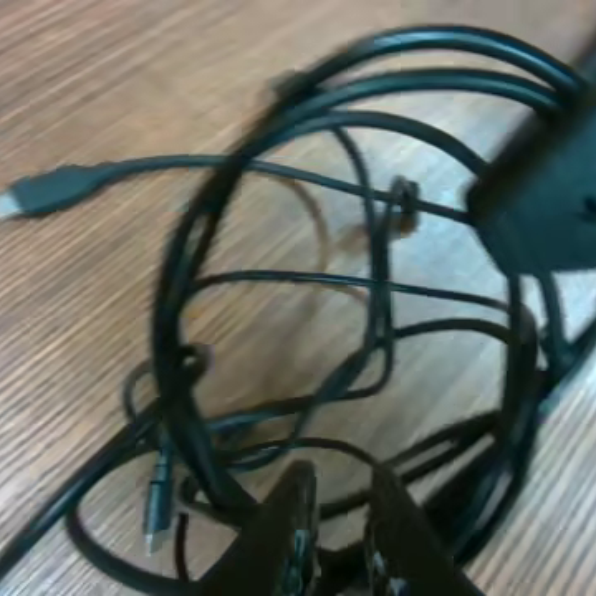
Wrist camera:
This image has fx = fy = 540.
To point right at the silvery plug near 27,201, I need to shift four inches left and one inch up.
In the gripper's forward direction, the gap from the tips to the silvery plug near 27,201 measures four inches.
